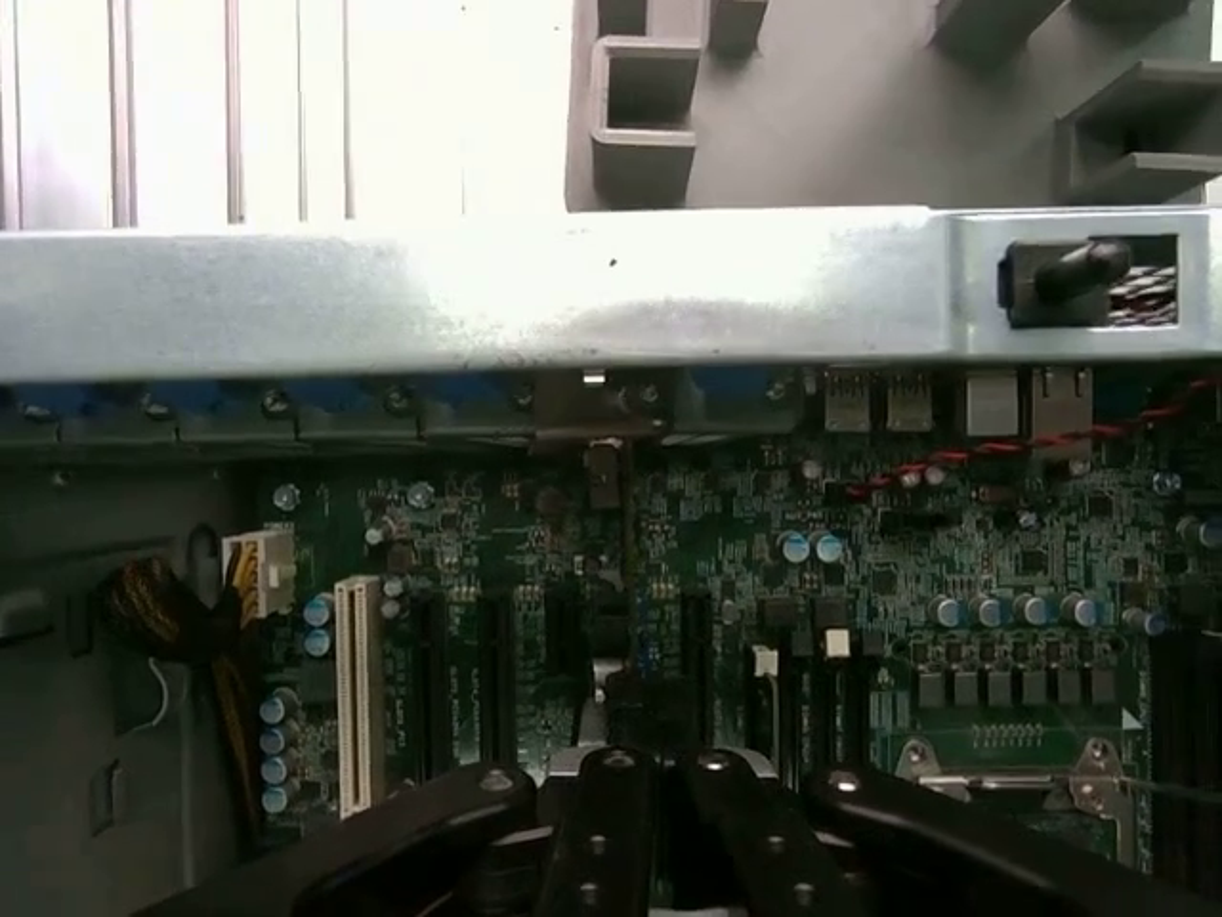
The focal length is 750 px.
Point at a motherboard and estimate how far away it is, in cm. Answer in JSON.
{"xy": [850, 591], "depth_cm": 23.0}
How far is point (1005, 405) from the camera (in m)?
0.201
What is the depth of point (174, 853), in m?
0.200
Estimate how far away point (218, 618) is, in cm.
18.2
